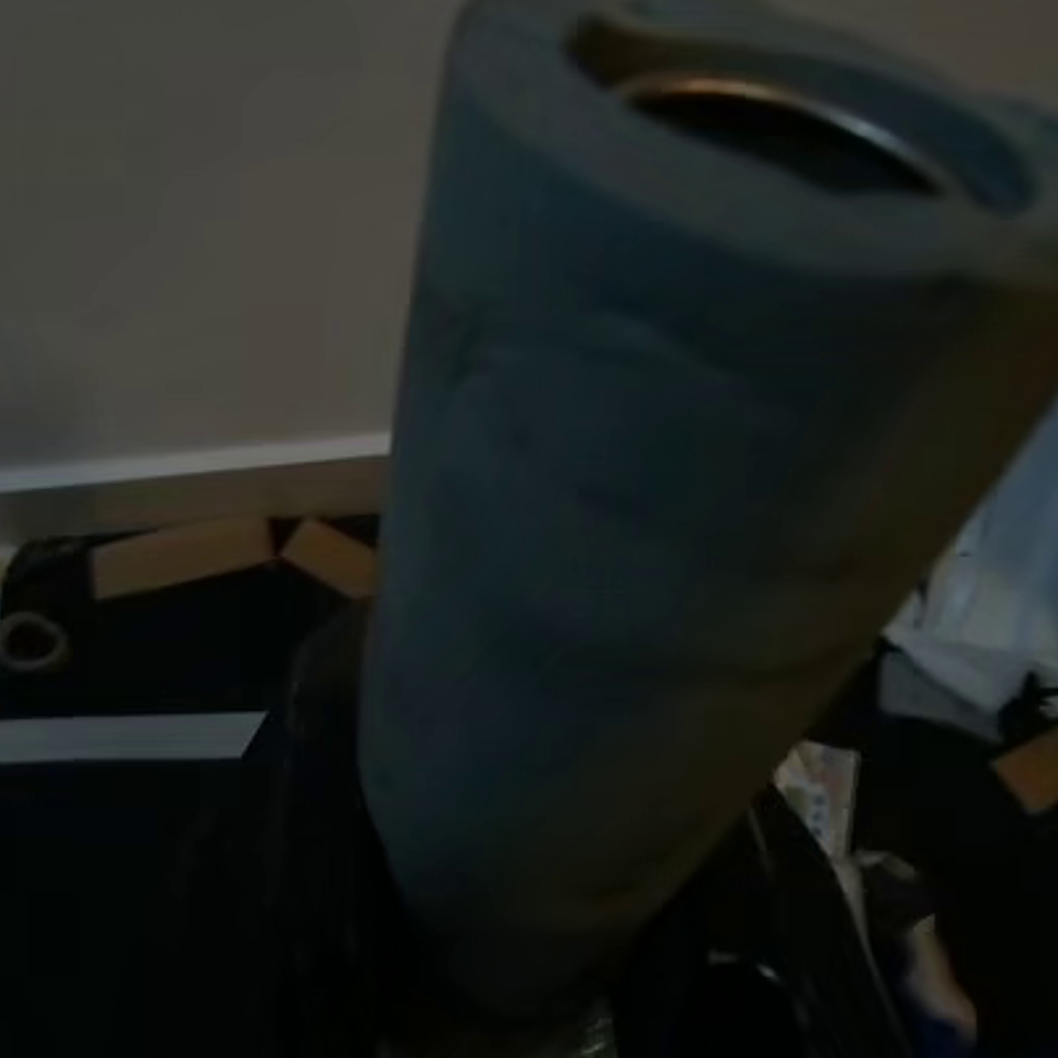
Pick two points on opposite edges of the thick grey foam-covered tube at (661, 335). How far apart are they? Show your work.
Real span: about 5.1 cm
Edges: (363, 732), (876, 51)
Apparent span = sqrt((876 - 363)^2 + (732 - 51)^2) = 853 px
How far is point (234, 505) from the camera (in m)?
0.69
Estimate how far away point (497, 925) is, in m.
0.07
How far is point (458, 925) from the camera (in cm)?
6.5
